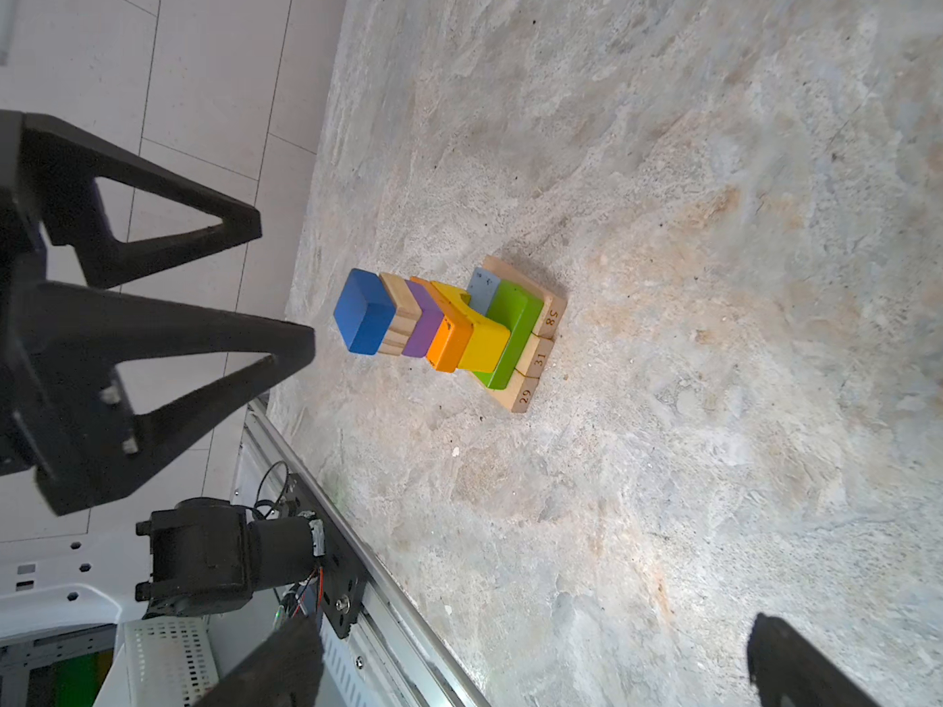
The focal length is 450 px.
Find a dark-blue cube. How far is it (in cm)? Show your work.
Location: (363, 309)
Endpoints: (349, 349), (379, 277)
Span in the image = √((379 − 349)² + (349 − 277)²) = 78 px
Actual span ≈ 3.8 cm
Distance from the camera = focal length × actual span / span in the image = 450 × 3.8 / 78 = 21.9 cm
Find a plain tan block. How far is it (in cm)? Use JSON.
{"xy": [494, 264], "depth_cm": 31.9}
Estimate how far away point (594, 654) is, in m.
0.26
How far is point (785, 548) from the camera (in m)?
0.20
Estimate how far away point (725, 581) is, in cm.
21.2
